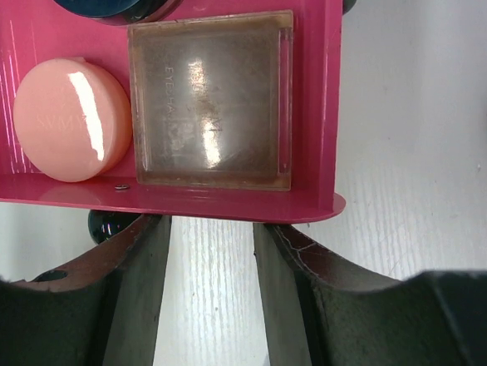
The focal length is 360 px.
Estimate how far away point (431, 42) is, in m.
0.231
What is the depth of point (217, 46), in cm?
13.3
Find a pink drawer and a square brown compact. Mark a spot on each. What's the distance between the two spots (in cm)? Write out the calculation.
Pink drawer: at (145, 200), depth ≈ 13.7 cm
Square brown compact: at (211, 100), depth ≈ 13.8 cm
Gap in the image plane ≈ 4.6 cm
Depth gap = 13.8 − 13.7 = 0.1 cm
Total distance = √(gap in the image plane² + depth gap²) = √(4.6² + 0.1²) = 4.6 cm
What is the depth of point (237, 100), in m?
0.135
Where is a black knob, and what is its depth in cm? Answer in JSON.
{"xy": [109, 224], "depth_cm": 20.2}
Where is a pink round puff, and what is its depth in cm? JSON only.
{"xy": [72, 119], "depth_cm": 15.2}
